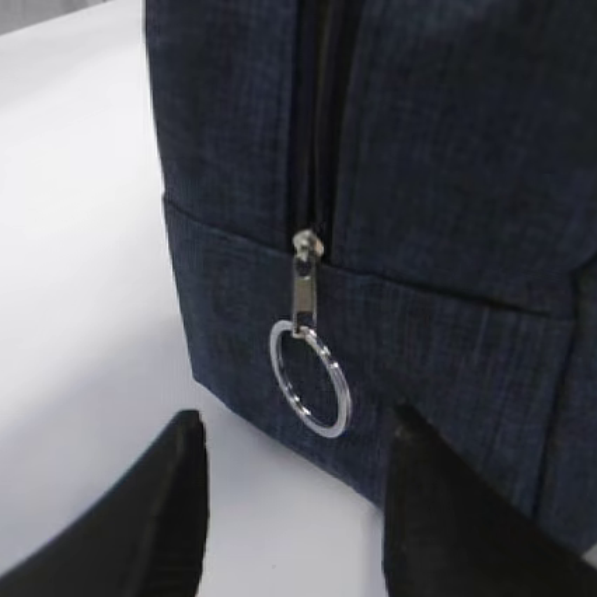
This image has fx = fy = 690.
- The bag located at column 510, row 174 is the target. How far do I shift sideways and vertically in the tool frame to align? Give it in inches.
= right by 1.4, up by 1.8
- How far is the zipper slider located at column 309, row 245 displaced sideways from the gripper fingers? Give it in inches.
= right by 0.2
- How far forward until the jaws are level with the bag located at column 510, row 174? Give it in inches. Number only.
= 0.4
